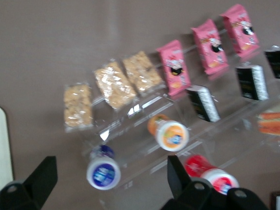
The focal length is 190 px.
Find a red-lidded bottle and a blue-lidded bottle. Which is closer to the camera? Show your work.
Red-lidded bottle: pixel (215, 178), depth: about 29.6 cm
Blue-lidded bottle: pixel (104, 173), depth: about 33.3 cm
Depths: 29.6 < 33.3
Closer to the camera: red-lidded bottle
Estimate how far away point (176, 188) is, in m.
0.115
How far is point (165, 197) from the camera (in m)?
0.539
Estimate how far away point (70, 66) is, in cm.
47.9
